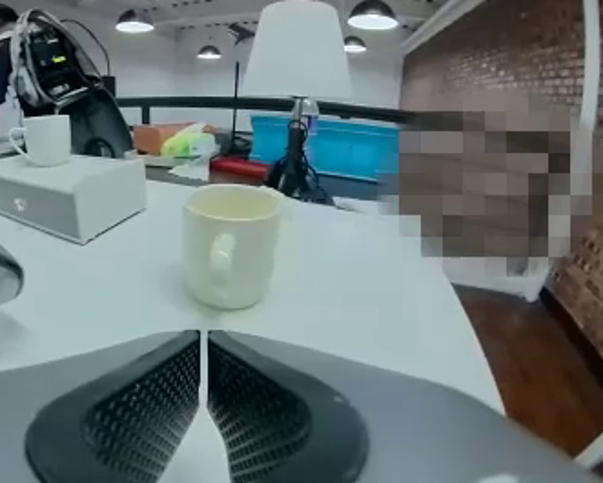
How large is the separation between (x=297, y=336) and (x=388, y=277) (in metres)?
0.15

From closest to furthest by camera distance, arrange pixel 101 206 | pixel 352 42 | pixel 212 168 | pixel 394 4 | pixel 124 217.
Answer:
pixel 101 206 → pixel 124 217 → pixel 212 168 → pixel 394 4 → pixel 352 42

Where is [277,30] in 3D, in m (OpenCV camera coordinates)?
(-0.016, -0.356, 0.396)

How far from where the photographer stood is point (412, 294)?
1.005ft

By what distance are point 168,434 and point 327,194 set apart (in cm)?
51.9

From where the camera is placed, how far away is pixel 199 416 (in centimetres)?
15.2

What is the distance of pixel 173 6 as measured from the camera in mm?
3663

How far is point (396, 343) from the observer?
0.24 meters

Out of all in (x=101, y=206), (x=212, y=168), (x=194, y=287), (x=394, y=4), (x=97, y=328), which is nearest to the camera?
(x=97, y=328)

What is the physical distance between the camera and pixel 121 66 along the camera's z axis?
3.49 m

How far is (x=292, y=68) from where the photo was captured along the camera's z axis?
1.335 feet

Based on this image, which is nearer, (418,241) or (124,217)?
(124,217)

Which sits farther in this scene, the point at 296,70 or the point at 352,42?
the point at 352,42

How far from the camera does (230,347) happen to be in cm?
9.6

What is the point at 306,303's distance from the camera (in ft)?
0.87

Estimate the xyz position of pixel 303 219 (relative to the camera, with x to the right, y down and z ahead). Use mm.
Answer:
(4, -34, 443)

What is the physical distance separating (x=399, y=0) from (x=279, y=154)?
5.03m

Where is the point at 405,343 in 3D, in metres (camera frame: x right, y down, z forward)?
(0.090, 0.085, 0.240)

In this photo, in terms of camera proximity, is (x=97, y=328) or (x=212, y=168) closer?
(x=97, y=328)

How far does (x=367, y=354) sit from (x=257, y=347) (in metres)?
0.15

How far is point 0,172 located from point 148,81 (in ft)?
17.74

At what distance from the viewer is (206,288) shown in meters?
0.22

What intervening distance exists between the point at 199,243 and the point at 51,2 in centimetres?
492.5
